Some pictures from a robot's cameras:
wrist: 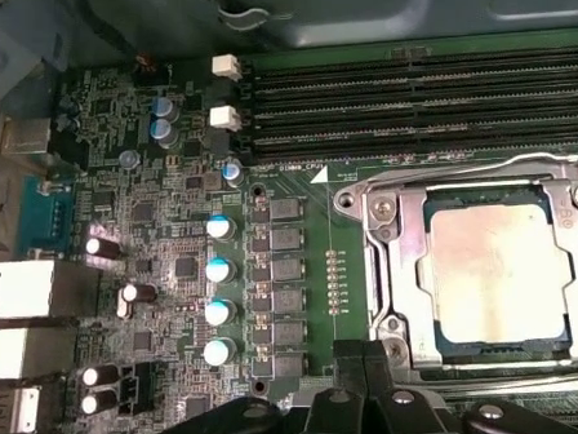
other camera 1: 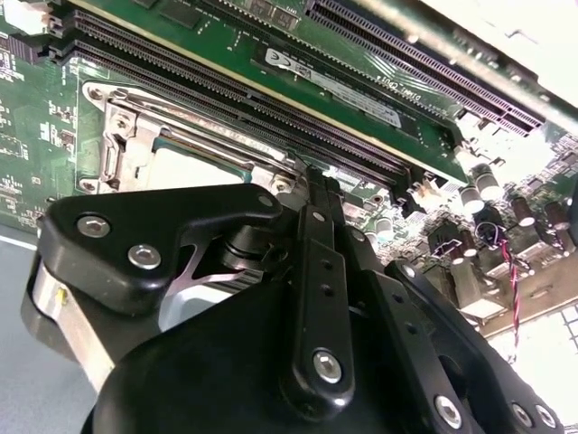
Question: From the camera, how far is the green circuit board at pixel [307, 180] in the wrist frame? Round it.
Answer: About 19 centimetres.

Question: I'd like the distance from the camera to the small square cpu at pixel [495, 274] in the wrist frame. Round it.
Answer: About 16 centimetres.

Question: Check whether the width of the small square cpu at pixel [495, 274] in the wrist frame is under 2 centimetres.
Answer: No.

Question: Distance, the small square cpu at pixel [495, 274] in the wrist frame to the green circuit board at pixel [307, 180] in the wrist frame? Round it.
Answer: About 7 centimetres.

